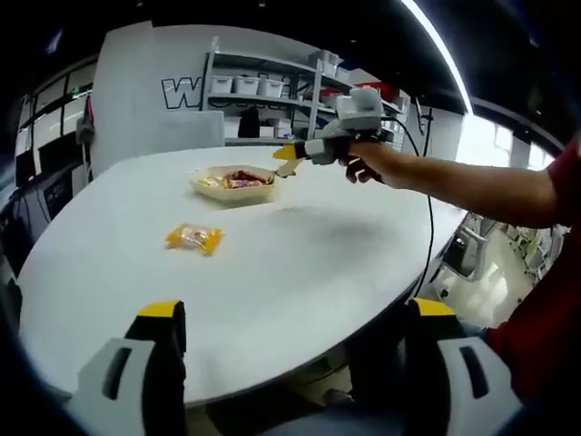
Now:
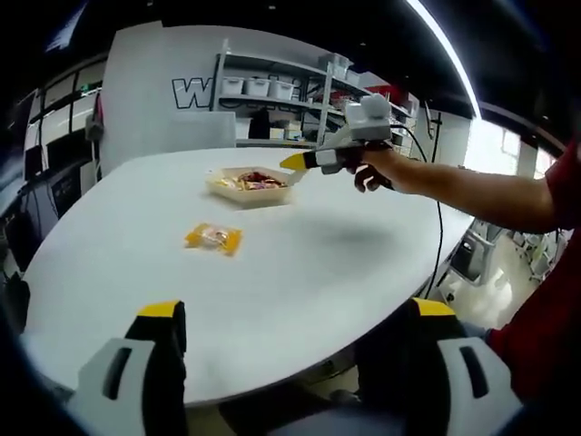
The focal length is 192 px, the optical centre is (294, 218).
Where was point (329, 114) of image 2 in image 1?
[319, 112]
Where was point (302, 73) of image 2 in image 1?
[292, 70]
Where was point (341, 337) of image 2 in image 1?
[325, 341]
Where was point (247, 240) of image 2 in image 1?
[228, 239]
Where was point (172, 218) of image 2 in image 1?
[155, 219]
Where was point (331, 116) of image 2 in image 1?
[321, 114]
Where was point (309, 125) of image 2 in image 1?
[299, 123]
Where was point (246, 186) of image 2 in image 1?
[229, 185]
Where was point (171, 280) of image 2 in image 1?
[151, 282]
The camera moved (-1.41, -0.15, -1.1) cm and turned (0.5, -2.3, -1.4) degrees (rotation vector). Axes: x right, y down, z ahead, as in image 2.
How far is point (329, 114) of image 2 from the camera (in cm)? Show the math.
In image 1: (319, 112)
Lens distortion: too large to triangulate
Depth ~ 287.5 cm
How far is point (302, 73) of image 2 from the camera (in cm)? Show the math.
In image 1: (292, 70)
Lens distortion: too large to triangulate
Depth ~ 221.7 cm
